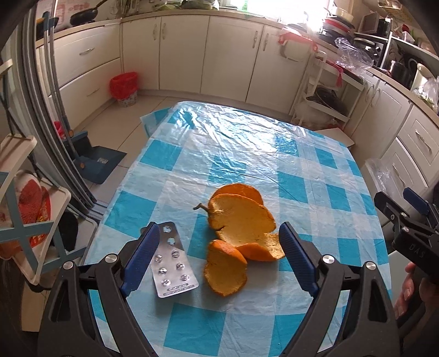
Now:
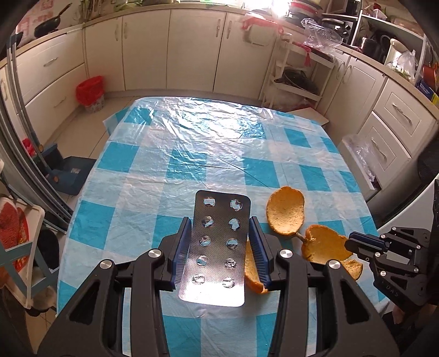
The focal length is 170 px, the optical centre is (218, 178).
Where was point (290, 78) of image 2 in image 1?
[321, 97]
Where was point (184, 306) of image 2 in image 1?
[213, 300]
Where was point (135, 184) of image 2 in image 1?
[178, 183]
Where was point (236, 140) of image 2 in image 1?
[272, 154]
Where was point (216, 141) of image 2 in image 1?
[255, 153]
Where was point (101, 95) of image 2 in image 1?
[135, 91]
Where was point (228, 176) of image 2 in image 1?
[264, 187]
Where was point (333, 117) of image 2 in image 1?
[358, 139]
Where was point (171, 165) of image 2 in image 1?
[213, 170]
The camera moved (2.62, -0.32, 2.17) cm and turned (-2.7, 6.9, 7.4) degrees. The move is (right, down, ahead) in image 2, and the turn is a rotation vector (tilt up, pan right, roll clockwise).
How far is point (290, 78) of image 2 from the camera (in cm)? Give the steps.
In image 1: (321, 97)
Lens distortion: too large to triangulate
Depth by eye: about 92.7 cm
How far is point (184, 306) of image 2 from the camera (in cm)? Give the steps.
In image 1: (213, 300)
Lens distortion: too large to triangulate
Depth by eye: about 12.8 cm
